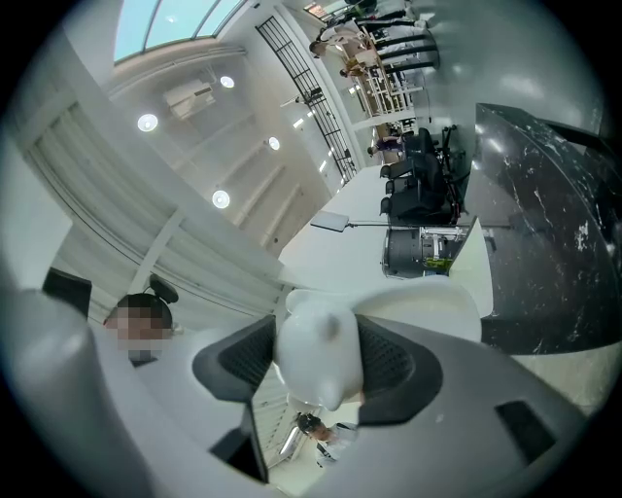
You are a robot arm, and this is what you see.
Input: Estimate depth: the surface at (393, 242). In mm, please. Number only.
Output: 1694
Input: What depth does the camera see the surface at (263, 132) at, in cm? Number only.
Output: 512.1
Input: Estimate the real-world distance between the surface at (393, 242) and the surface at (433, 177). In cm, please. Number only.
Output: 88.8
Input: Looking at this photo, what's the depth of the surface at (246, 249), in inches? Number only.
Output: 70.0
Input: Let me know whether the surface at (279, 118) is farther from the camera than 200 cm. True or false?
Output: true
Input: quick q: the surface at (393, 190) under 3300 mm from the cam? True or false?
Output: true
